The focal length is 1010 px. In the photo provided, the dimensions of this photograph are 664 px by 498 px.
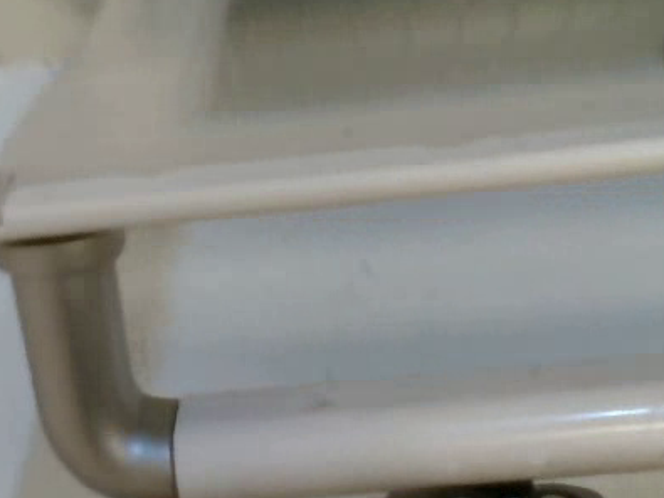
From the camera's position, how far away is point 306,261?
1.133ft

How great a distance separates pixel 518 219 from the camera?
348 millimetres

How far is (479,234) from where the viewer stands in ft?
1.136

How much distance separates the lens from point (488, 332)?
32.5 centimetres

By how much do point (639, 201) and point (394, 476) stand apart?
0.231 metres

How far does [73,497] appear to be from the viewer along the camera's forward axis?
302 mm

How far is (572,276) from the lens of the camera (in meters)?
0.334

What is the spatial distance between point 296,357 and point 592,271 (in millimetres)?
100

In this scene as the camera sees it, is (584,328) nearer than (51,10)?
Yes

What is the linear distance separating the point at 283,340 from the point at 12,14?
0.643 ft

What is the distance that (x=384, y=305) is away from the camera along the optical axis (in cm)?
33.3

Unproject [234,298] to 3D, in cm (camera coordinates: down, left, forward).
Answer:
(1.7, 3.3, 33.9)

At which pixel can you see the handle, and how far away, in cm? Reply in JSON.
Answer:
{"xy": [421, 445], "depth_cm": 14.3}

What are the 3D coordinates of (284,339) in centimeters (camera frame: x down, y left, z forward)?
(2.9, 1.5, 32.9)

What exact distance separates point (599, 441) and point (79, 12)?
33.7 centimetres

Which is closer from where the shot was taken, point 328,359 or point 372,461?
point 372,461

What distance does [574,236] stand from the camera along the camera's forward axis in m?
0.343

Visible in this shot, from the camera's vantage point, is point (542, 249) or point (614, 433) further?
point (542, 249)
